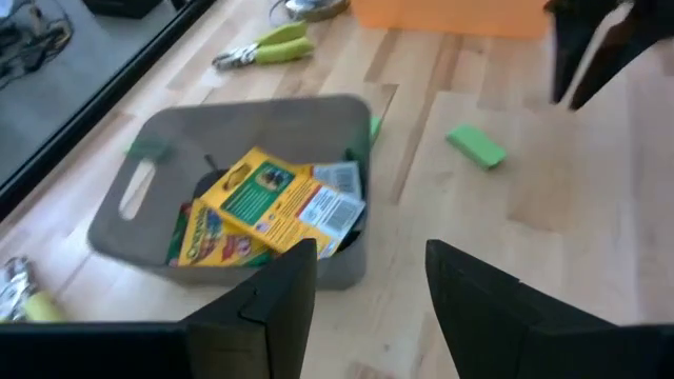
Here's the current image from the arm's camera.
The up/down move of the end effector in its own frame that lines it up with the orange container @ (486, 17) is 11 cm up.
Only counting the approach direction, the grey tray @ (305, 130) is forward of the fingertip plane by 21 cm.
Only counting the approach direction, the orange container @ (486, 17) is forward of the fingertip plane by 34 cm.
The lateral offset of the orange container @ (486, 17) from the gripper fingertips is 16 cm right.
